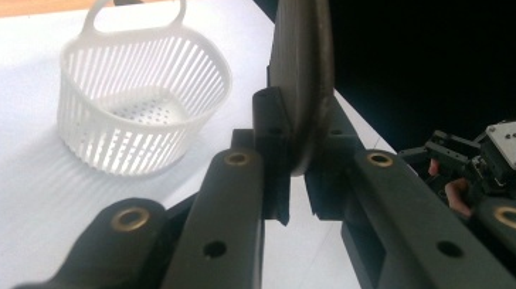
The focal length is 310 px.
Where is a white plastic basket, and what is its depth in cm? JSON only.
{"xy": [141, 94], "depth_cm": 32.7}
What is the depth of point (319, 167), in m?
0.086
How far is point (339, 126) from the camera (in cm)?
9.0
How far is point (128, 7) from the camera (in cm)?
39.9
